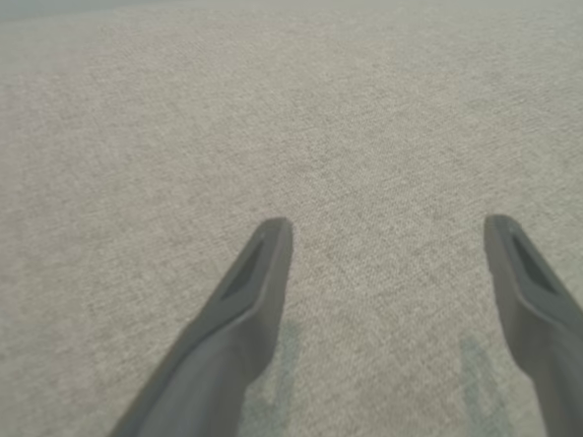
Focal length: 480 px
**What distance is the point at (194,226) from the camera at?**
The point at (194,226) sits about 15.2 centimeters away.

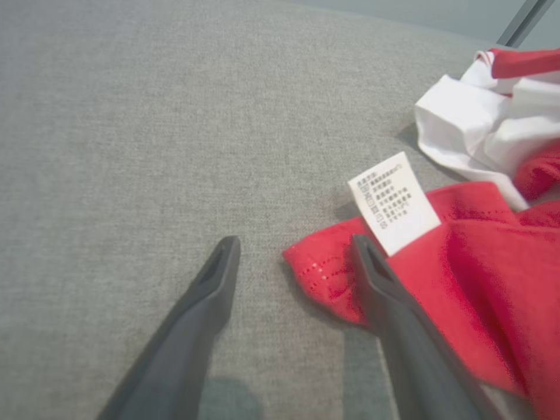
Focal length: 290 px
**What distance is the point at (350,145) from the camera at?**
The point at (350,145) sits about 14.6 centimeters away.

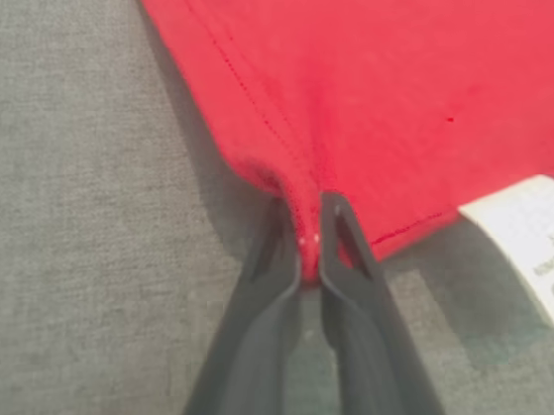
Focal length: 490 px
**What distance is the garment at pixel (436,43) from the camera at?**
The garment at pixel (436,43) sits about 15.2 centimeters away.

